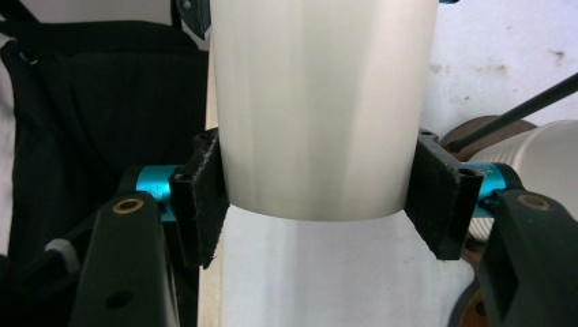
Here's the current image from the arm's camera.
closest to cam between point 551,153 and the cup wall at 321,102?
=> the cup wall at 321,102
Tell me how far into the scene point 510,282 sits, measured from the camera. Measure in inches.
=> 3 inches
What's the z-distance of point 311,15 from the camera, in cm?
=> 6 centimeters
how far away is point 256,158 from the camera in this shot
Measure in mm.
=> 79 millimeters
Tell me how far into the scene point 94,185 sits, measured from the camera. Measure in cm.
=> 32 centimeters
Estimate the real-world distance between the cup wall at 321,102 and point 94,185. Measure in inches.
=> 13 inches
